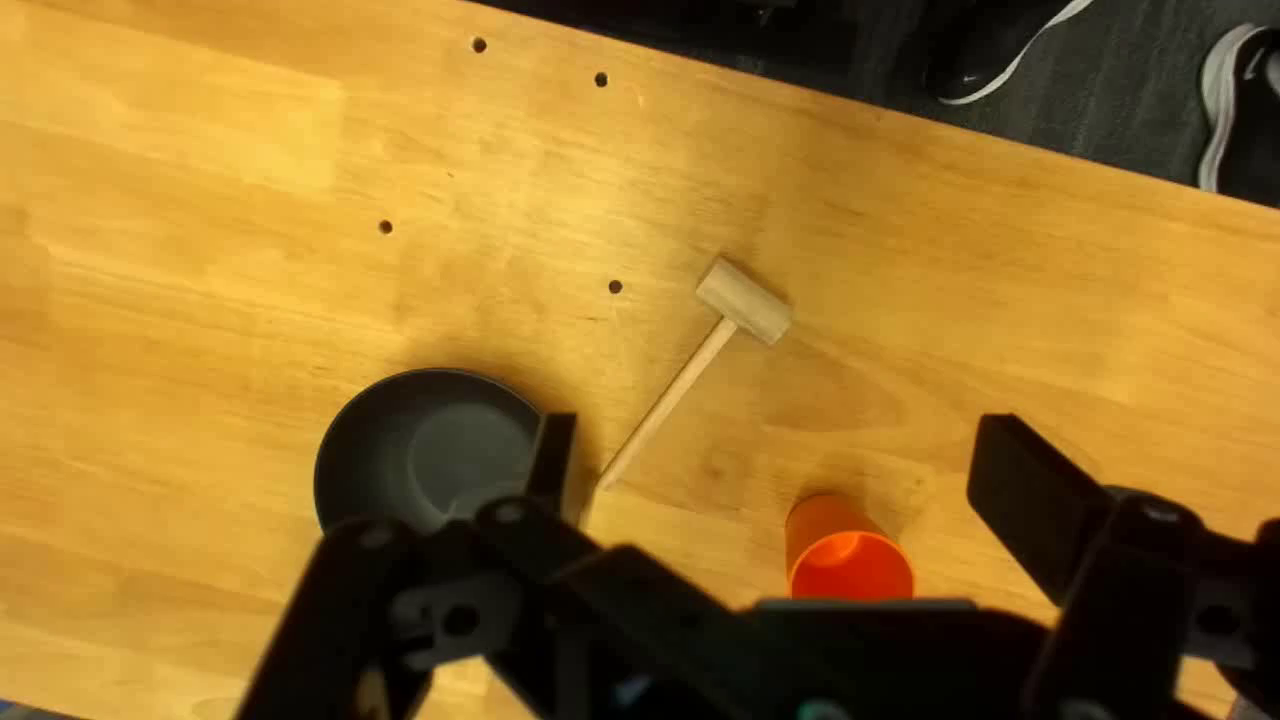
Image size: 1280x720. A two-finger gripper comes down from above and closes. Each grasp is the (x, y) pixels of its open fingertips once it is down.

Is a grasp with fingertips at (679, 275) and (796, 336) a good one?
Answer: Yes

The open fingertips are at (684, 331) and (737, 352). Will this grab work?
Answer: Yes

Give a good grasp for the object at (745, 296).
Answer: [[656, 374], [696, 399]]

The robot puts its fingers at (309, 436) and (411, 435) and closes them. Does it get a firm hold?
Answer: Yes

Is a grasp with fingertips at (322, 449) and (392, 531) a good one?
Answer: No

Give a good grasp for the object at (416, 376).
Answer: [[365, 369], [427, 438]]

